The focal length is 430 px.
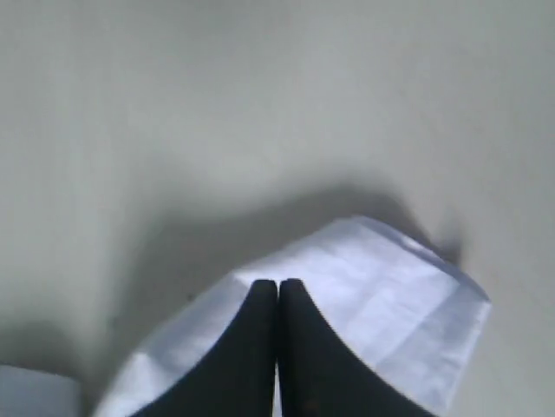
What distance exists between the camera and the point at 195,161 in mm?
181

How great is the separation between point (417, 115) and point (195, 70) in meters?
0.097

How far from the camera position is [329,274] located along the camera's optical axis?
0.568 ft

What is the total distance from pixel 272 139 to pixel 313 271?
0.058m

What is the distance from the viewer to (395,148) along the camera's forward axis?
183mm

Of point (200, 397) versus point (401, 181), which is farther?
point (401, 181)

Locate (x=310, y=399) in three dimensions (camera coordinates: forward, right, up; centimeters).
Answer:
(6.4, 0.5, -3.1)

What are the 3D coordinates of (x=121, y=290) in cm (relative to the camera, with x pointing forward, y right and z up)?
(17.6, -6.3, -4.0)

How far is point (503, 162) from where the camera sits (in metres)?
0.181

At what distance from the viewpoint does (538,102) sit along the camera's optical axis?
0.181m

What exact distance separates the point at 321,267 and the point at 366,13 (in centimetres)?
11.1

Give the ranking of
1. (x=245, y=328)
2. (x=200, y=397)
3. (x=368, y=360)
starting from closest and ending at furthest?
(x=200, y=397)
(x=245, y=328)
(x=368, y=360)

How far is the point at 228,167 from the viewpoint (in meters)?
0.181

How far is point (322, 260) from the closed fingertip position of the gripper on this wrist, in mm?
57

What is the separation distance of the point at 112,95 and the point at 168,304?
0.300 ft

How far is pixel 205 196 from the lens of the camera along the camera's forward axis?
0.180 metres

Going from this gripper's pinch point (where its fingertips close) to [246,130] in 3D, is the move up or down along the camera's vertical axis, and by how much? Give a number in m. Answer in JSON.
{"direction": "up", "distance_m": 0.058}

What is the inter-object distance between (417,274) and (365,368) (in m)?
0.107

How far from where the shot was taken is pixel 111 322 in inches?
6.84

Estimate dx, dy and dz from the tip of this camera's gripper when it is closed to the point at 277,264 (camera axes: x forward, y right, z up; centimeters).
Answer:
(5.5, 0.1, 0.2)

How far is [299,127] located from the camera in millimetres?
183

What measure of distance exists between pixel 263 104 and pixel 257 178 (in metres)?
0.032

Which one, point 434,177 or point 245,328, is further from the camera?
point 434,177

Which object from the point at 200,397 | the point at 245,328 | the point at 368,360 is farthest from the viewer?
the point at 368,360

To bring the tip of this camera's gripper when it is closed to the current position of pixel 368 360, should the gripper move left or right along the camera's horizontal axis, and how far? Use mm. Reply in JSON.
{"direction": "right", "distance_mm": 37}

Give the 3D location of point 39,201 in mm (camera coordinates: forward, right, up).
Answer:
(178, -98, -4)
